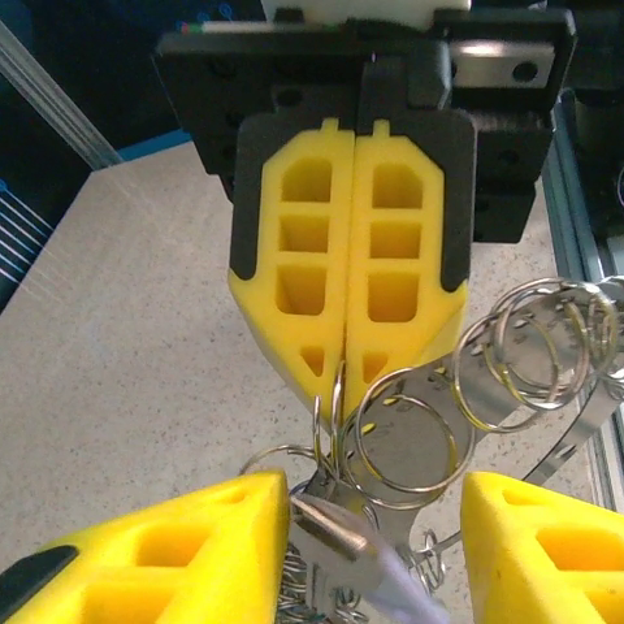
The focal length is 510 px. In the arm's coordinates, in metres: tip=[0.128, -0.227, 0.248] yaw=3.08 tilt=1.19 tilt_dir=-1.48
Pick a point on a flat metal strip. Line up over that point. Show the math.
Flat metal strip: at (549, 345)
Going straight down, the gripper lands at: (392, 515)
Gap right in the image ≈ 0.037 m
Gap up in the image ≈ 0.022 m
Image right, in the arm's axes = (cos(yaw), sin(yaw)) = (cos(3.08), sin(3.08)) = (-0.998, 0.062)
Image up, in the arm's axes = (-sin(yaw), cos(yaw)) = (-0.062, -0.998)
Move = gap right × image right + gap up × image up = 0.037 × (-0.998, 0.062) + 0.022 × (-0.062, -0.998) = (-0.038, -0.020) m
New position = tip + move = (0.128, -0.227) + (-0.038, -0.020) = (0.090, -0.247) m
Length of the move = √((-0.038)² + (-0.020)²) = 0.043 m
Already lined up (within 0.02 m)? 0.043 ≥ 0.02, so no
